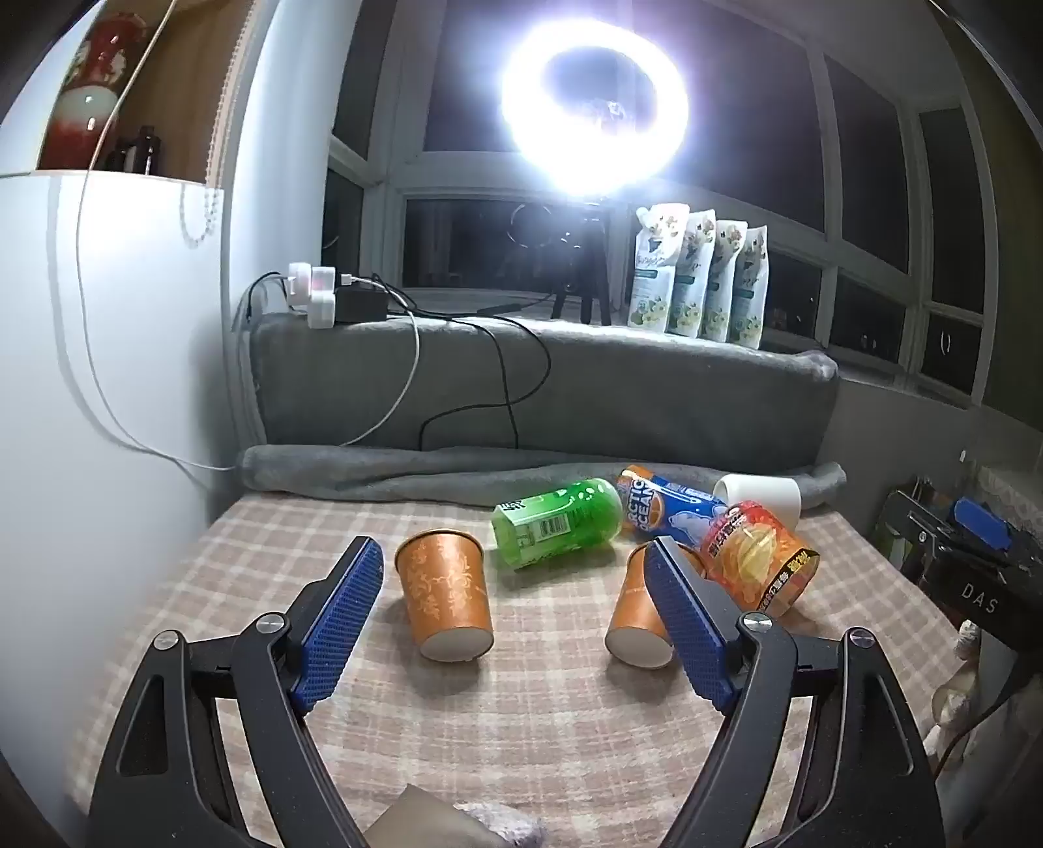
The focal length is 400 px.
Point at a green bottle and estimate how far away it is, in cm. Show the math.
Position in the image: (577, 516)
Opposite edges: (550, 492), (567, 551)
Span in the image = √((567 − 550)² + (551 − 492)²) = 61 px
Physical span ≈ 5.7 cm
Distance from the camera = focal length × physical span ÷ span in the image = 400 × 5.7 ÷ 61 = 37.4 cm
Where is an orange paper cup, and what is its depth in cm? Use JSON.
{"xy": [436, 563], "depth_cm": 27.0}
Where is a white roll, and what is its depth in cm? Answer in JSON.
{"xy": [776, 493], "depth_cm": 37.4}
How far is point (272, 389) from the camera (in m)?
0.446
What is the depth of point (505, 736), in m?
0.199
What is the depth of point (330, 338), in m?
0.429
